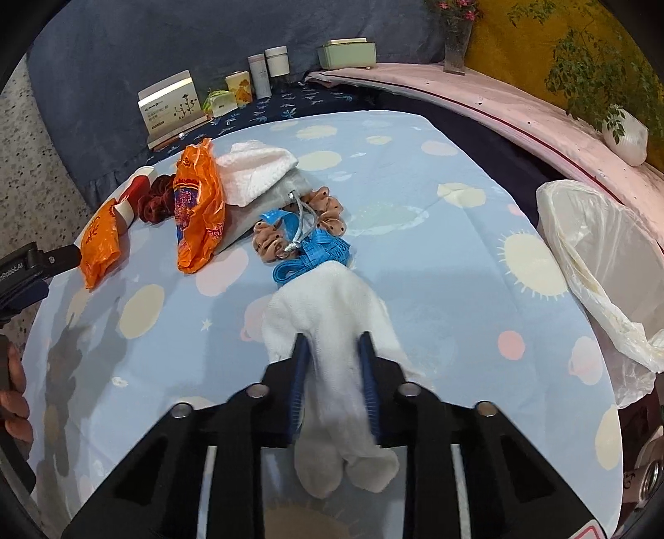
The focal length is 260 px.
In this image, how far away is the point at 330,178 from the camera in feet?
0.796

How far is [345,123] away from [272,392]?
39.8 centimetres

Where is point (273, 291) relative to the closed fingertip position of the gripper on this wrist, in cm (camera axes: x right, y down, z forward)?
(-4.0, -2.8, 3.4)

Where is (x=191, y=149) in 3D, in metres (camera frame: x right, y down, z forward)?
(-0.120, -0.109, 0.174)

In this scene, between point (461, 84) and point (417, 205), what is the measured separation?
2.044 ft

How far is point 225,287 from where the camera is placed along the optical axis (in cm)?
17.0

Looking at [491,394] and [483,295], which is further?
[483,295]

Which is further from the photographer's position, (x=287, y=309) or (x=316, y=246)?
(x=316, y=246)

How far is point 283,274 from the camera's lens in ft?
0.529

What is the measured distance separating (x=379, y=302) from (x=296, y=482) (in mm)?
101

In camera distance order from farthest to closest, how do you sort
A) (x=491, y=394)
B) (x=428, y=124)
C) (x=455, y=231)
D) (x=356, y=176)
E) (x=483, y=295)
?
1. (x=428, y=124)
2. (x=356, y=176)
3. (x=455, y=231)
4. (x=483, y=295)
5. (x=491, y=394)

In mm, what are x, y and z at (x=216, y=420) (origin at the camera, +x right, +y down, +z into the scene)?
(-37, 44, 66)

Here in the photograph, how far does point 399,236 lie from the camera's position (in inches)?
7.13

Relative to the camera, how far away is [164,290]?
6.97 inches

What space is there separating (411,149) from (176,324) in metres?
0.303

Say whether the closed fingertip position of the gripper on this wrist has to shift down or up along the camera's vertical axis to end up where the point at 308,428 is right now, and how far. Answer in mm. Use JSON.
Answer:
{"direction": "down", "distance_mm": 31}

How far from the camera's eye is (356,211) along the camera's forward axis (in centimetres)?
20.5

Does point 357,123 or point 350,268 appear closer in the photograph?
point 350,268

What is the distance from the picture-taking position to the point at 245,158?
18.1cm

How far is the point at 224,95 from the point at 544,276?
0.956 meters

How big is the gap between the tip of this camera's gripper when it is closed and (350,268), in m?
0.059

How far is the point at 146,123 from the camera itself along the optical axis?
588mm

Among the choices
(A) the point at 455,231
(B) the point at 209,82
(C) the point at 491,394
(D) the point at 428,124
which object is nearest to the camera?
(C) the point at 491,394

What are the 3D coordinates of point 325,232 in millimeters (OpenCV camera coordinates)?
(-6, -30, 164)

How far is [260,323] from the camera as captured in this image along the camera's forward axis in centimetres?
15.0

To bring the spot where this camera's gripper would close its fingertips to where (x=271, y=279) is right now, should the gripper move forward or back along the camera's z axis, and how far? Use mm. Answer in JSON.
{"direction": "forward", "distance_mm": 41}

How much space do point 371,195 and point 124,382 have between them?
0.252 m
